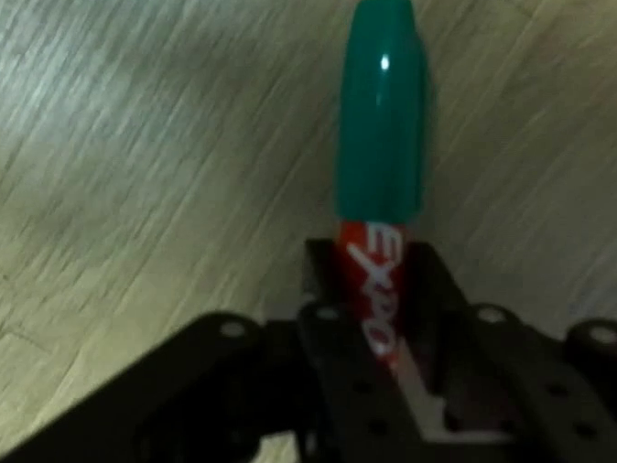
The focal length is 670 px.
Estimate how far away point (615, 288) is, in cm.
19.1
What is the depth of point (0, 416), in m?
0.21
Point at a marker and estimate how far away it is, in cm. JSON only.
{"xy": [386, 92], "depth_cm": 15.0}
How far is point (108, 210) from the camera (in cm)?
19.2
